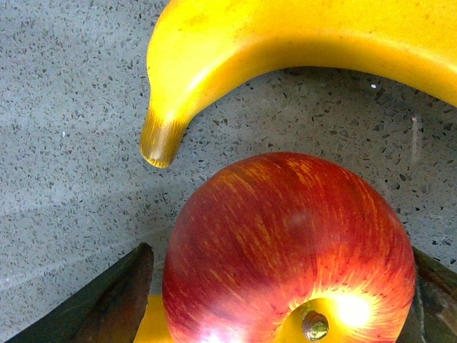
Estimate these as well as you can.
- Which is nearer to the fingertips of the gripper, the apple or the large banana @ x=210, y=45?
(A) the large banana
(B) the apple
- B
